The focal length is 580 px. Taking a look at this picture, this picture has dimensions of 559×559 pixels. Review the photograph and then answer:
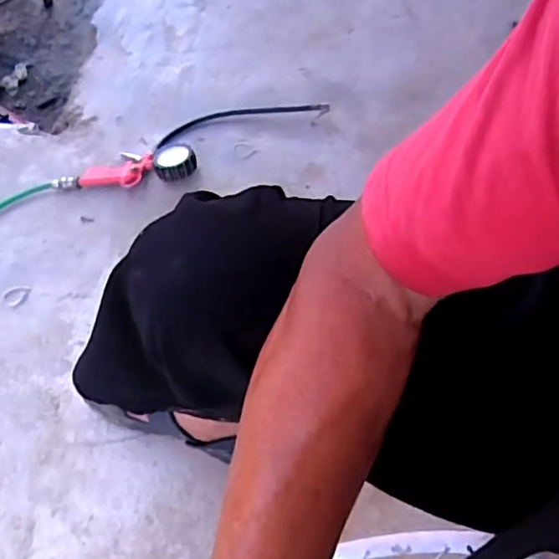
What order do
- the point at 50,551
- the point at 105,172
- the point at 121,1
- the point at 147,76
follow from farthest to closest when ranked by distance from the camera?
the point at 121,1 → the point at 147,76 → the point at 105,172 → the point at 50,551

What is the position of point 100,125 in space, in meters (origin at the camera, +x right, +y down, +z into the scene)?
(-0.337, -0.290, 1.089)

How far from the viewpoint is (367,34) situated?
1169 millimetres

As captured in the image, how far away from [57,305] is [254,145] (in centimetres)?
43.6

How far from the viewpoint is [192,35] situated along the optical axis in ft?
3.81

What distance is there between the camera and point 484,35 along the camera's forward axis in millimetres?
1183

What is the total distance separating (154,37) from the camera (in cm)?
117.6

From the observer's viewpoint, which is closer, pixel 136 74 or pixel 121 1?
pixel 136 74

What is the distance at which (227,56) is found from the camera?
1135 millimetres

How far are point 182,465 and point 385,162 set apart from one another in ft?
2.03

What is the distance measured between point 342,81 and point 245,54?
20.2cm

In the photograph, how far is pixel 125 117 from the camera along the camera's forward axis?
1.08 meters

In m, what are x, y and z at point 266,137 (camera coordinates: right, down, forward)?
(-0.024, -0.257, 1.052)

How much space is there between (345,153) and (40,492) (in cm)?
72.4

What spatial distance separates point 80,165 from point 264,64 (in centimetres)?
40.5

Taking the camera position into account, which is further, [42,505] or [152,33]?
[152,33]

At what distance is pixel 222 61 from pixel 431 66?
1.327 feet

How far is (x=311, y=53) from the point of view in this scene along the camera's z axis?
113.6 centimetres

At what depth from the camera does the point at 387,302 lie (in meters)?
0.30

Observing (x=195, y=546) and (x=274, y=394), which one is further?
(x=195, y=546)

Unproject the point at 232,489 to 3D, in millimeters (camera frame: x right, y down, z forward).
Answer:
(-25, 110, 302)

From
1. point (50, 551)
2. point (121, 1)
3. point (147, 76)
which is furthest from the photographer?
point (121, 1)

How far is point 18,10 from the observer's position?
138.0 cm
